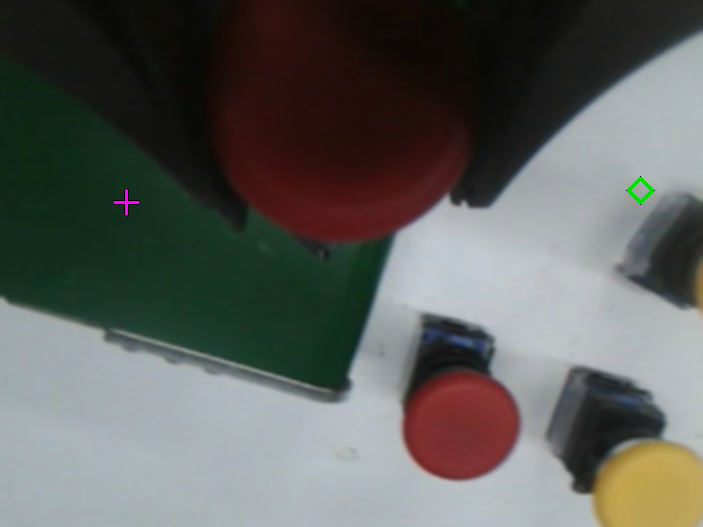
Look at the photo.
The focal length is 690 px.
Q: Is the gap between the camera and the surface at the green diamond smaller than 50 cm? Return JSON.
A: {"result": true}
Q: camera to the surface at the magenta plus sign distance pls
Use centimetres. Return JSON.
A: {"result_cm": 21.5}
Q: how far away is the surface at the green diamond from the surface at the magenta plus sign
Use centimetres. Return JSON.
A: {"result_cm": 19.3}
